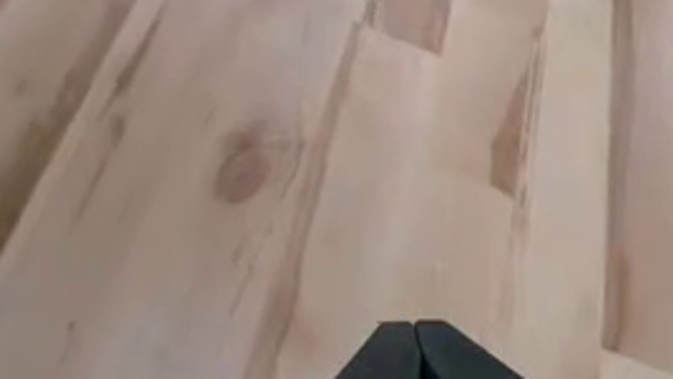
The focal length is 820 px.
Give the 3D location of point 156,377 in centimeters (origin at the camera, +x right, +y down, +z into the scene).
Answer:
(-5.7, 6.0, 25.8)

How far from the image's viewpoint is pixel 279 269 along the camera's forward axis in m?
0.294

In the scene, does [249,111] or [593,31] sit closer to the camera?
[249,111]

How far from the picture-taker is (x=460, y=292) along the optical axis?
1.021 feet

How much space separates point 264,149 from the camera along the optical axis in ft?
1.049

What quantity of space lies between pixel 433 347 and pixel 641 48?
0.376 metres

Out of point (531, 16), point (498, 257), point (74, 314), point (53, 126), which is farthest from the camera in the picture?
point (531, 16)

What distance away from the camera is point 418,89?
1.189 feet

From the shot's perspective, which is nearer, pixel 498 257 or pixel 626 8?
pixel 498 257

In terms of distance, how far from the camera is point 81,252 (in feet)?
0.898

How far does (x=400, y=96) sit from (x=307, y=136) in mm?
52

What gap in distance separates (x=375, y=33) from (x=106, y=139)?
13.5 cm

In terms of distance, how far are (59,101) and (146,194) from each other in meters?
0.050

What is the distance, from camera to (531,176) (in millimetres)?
354

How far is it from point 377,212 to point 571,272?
85mm

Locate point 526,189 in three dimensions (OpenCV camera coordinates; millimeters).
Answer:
(82, 0, 350)

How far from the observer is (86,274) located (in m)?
0.270

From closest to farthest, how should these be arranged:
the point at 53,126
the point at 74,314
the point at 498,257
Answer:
the point at 74,314 < the point at 53,126 < the point at 498,257

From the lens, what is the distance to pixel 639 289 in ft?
1.112

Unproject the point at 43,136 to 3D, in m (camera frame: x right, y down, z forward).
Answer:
(-0.105, -0.019, 0.293)

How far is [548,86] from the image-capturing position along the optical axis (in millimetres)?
389

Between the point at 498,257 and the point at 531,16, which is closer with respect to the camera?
the point at 498,257
